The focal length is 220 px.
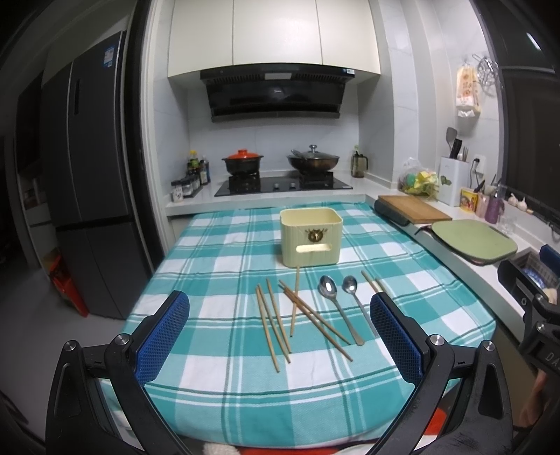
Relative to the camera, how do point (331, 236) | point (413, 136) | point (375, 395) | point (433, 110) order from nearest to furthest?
point (375, 395) < point (331, 236) < point (433, 110) < point (413, 136)

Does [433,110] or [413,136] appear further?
[413,136]

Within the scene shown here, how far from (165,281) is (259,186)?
0.825m

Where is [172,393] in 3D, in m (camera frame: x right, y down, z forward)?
(-0.168, 0.256, 0.240)

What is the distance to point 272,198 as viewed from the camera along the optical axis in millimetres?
1018

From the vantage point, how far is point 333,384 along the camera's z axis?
26.5 cm

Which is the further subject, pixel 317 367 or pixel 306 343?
pixel 306 343

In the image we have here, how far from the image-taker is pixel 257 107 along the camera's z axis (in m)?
1.243

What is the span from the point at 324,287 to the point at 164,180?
37.00 inches

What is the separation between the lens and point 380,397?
227 mm

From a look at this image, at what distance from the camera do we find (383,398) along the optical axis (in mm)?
224

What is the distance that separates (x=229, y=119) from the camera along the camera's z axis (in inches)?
53.07

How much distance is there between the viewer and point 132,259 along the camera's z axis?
100.6cm

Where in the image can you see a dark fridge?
(87, 195)

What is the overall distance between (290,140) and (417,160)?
0.878 metres

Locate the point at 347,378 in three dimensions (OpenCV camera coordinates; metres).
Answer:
(0.108, 0.232, 0.271)

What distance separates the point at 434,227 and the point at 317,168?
752mm

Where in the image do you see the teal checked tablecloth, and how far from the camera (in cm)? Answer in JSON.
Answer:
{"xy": [216, 258], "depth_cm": 63.5}

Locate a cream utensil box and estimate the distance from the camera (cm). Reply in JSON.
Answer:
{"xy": [310, 236], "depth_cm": 54.2}

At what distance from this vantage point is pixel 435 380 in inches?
1.70
